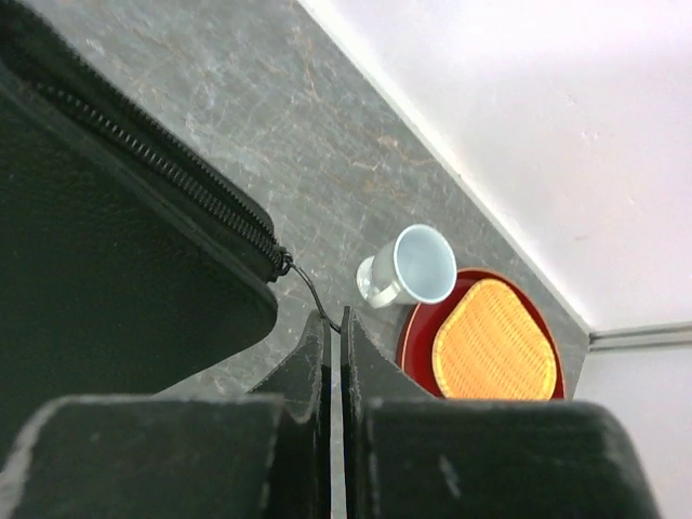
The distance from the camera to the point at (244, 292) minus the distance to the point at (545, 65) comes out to -0.359 meters.
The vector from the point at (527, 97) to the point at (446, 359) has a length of 0.356 meters.
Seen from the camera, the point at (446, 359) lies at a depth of 0.526 meters.
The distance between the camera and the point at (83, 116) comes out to 0.119 meters.
